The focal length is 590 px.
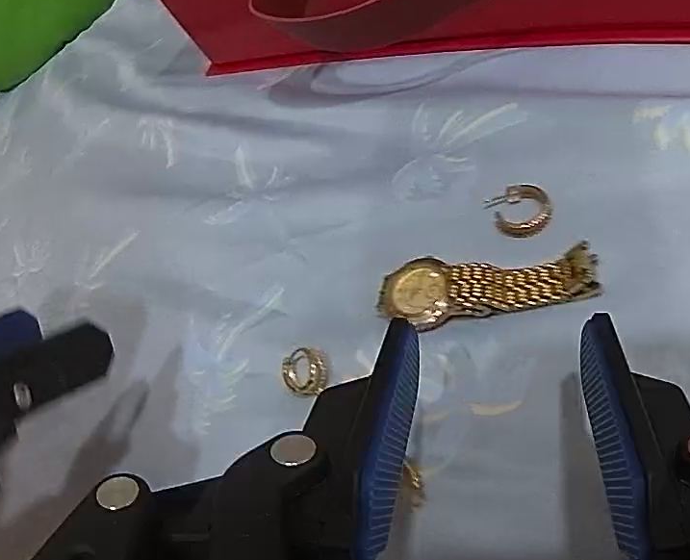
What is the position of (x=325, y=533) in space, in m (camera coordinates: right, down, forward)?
(-0.004, 0.034, 0.076)

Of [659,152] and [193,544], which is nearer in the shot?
[193,544]

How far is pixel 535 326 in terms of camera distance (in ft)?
0.506

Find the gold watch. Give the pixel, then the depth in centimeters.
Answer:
[487,290], 16.3 centimeters

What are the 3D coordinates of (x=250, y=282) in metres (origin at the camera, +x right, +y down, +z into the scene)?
(-0.034, 0.001, 0.214)

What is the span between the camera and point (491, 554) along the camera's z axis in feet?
0.422

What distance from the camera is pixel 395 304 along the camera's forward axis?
0.175 meters

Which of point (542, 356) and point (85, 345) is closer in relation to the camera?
point (542, 356)

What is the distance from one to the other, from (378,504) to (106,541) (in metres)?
0.040

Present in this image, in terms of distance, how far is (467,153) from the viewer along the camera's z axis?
0.198 meters

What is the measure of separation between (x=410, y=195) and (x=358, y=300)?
41 mm

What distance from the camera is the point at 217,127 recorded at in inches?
11.24

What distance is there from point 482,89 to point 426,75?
0.031 metres

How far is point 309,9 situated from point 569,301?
0.540 feet

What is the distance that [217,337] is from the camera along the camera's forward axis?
20.7 centimetres

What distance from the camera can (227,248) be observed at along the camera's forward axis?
23.0 cm

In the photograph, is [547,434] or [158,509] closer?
[158,509]

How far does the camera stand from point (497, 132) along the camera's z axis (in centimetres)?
19.6
